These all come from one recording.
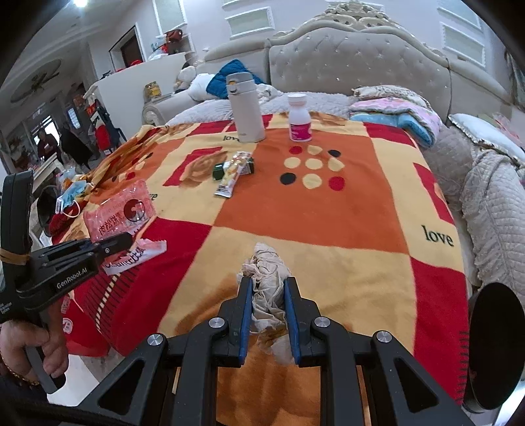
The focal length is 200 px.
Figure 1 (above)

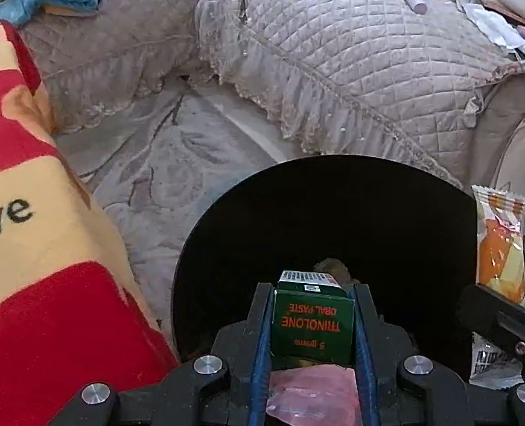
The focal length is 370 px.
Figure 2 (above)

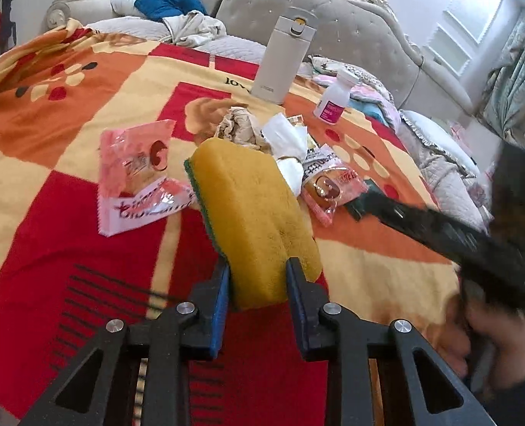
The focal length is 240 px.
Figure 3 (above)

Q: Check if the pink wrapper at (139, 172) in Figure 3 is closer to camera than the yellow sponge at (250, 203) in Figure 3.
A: no
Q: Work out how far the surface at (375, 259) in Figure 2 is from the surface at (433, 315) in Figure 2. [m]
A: Looks like 0.068m.
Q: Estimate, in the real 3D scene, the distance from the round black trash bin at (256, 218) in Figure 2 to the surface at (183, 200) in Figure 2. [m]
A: Around 0.635m, point to point.
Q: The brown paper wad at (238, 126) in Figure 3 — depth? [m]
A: Close to 0.234m.
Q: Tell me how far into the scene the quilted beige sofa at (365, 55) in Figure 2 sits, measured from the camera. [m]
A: Estimated at 0.625m.
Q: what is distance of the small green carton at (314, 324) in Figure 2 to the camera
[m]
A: That's 0.106m.
